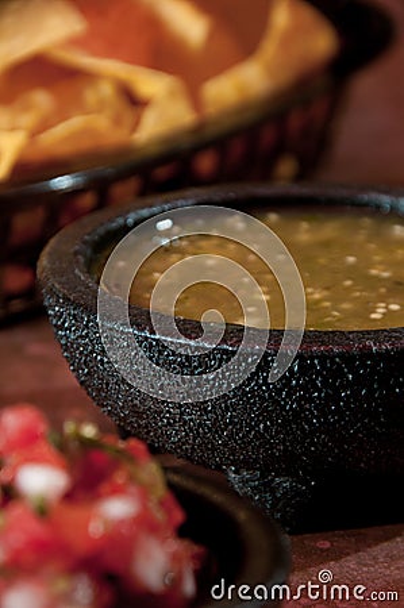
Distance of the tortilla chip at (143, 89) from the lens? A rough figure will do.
Depth: 0.77 m.
